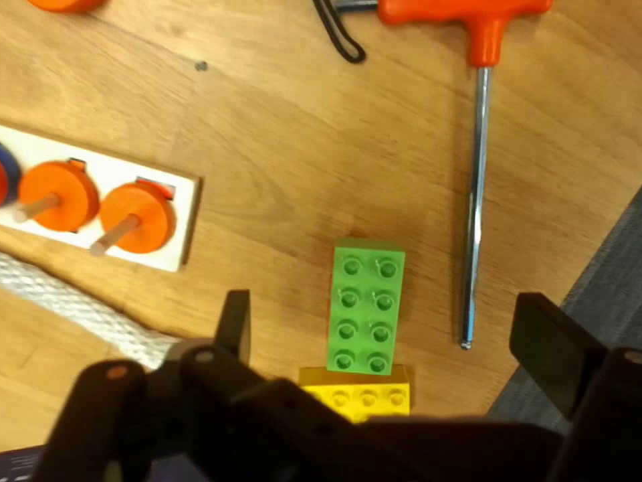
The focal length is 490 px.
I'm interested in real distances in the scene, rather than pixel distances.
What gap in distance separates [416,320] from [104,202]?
0.594ft

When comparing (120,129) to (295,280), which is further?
(295,280)

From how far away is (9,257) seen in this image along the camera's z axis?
10.46 inches

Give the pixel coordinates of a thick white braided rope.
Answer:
(23, 278)

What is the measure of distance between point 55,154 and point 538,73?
24.0 centimetres

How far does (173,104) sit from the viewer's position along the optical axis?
24.6 centimetres

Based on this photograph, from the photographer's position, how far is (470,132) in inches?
9.83

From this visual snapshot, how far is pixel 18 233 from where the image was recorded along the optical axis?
0.883 ft

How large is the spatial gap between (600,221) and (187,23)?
232 millimetres

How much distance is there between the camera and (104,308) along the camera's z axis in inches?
10.75

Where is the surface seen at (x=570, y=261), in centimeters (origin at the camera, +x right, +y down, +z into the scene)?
(13.4, 1.1, 27.3)

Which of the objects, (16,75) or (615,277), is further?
(615,277)

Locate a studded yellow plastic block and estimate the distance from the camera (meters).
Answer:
(356,399), 0.272 meters

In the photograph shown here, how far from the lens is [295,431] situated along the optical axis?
84 mm

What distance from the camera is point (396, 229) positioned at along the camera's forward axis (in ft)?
0.875

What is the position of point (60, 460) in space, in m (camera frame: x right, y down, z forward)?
(-0.044, 0.037, 0.080)

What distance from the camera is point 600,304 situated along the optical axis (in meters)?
1.270

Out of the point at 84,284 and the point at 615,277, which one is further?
the point at 615,277

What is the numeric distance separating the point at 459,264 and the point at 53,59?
236 millimetres

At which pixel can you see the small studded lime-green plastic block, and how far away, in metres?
(366, 308), 0.239 metres
